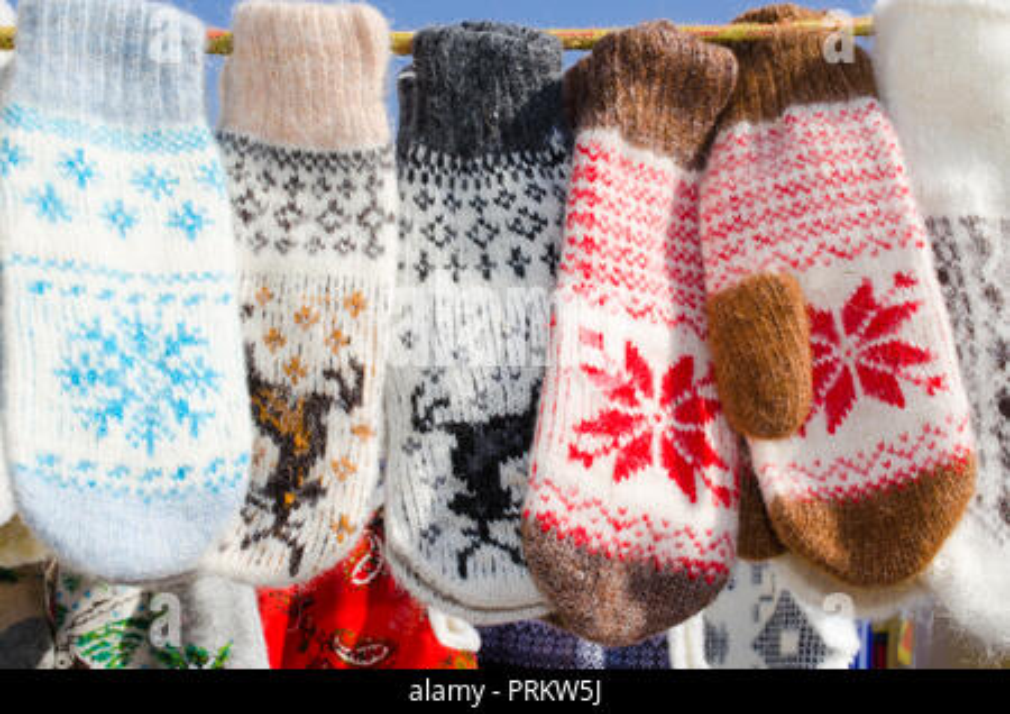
Query: Distance of the knitted mitten seen at [636, 355] from the lens? In centimetres, please. Round it. Digits only.
Result: 55
Query: How far away from the viewer does the mitten cuff seen at [652, 88] sit? In centimetres, please. Round it. Digits only.
Result: 57
Query: Depth of the spot at [344, 299] from the viewer? In centimetres, please. Round it. Digits only.
Result: 54
